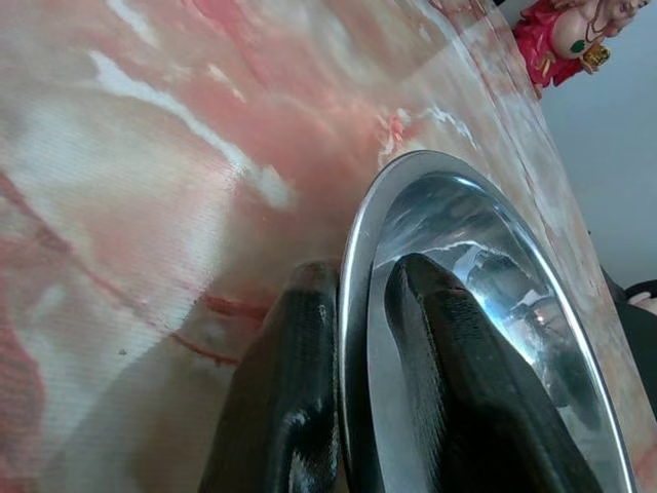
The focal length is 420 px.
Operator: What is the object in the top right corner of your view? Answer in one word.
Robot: Figurine
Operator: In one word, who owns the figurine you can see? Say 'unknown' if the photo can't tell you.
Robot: Unknown
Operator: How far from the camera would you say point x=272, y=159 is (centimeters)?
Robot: 15.1 centimetres
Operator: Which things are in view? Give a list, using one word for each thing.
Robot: Bowl, gripper, figurine, tablecloth, wall
